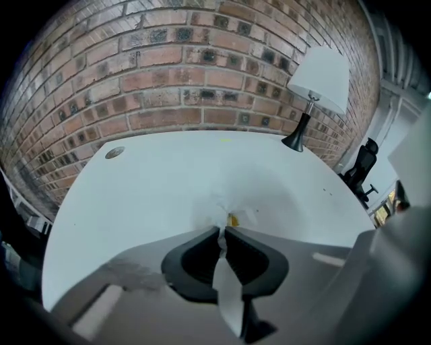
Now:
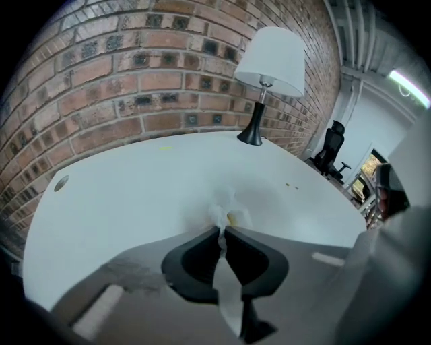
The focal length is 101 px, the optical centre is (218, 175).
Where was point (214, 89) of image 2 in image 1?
[267, 95]
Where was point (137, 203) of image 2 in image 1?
[214, 180]
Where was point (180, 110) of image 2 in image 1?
[236, 108]
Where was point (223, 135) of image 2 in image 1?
[270, 137]
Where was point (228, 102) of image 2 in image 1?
[277, 107]
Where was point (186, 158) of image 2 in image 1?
[246, 152]
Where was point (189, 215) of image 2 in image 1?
[259, 195]
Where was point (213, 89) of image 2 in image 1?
[266, 94]
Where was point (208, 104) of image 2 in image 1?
[260, 107]
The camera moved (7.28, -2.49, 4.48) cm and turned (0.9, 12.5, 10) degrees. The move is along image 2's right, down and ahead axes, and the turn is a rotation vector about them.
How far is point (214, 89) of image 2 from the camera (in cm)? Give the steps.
Same point in image 1: (267, 95)
Lens distortion: too large to triangulate
Depth by eye ~ 28.0 cm
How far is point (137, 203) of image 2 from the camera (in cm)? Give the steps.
Same point in image 1: (214, 180)
Lens distortion: too large to triangulate
Depth by eye ~ 12.0 cm
